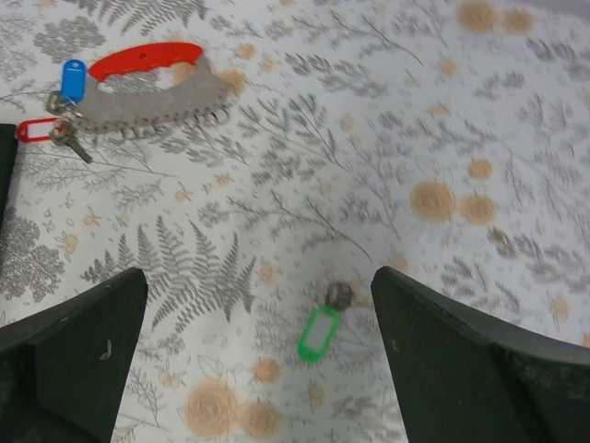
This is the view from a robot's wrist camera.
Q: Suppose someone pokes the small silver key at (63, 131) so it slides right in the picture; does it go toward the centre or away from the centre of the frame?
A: toward the centre
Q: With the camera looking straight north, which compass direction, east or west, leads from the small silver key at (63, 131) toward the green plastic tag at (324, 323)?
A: east
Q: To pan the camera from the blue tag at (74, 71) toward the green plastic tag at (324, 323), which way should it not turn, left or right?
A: left
